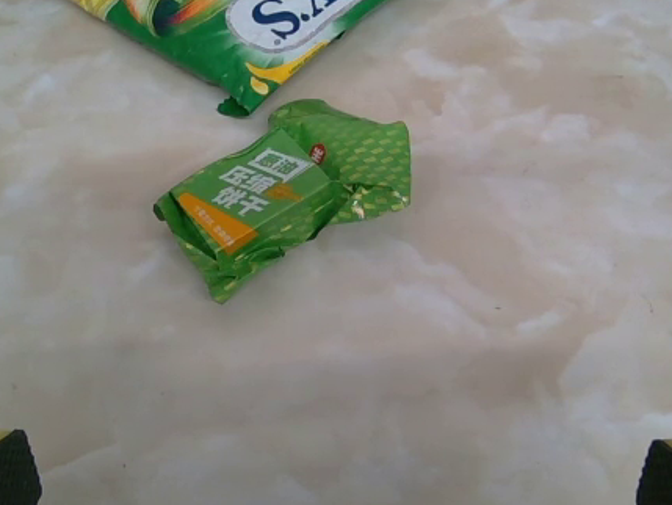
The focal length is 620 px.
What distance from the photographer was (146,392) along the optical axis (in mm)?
166

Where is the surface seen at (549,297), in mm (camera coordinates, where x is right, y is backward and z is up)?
(63, -183, -13)

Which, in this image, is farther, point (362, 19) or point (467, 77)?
point (362, 19)

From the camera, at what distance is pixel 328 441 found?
0.517 ft

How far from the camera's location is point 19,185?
0.212m

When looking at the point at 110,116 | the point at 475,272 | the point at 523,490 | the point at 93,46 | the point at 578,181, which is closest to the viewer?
the point at 523,490

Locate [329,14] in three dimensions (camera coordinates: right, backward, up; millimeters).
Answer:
(-2, -241, 93)

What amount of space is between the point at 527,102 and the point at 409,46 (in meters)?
0.056

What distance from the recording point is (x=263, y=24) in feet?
0.770

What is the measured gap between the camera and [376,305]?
0.596 feet

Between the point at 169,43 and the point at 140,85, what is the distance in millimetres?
21

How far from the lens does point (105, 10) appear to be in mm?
256

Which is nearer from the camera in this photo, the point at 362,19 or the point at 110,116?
the point at 110,116

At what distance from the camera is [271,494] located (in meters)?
0.150

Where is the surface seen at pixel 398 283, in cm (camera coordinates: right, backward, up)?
(1.9, -18.6, -0.9)

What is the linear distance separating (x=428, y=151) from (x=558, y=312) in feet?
0.243

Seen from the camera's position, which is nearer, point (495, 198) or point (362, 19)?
point (495, 198)

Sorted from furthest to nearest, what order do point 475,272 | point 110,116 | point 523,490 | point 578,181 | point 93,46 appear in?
point 93,46
point 110,116
point 578,181
point 475,272
point 523,490

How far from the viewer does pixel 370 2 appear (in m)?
0.249

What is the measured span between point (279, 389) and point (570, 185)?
4.71 inches

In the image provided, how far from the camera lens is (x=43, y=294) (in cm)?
18.5

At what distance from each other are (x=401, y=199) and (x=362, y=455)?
0.247 ft

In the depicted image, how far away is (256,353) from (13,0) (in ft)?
0.734
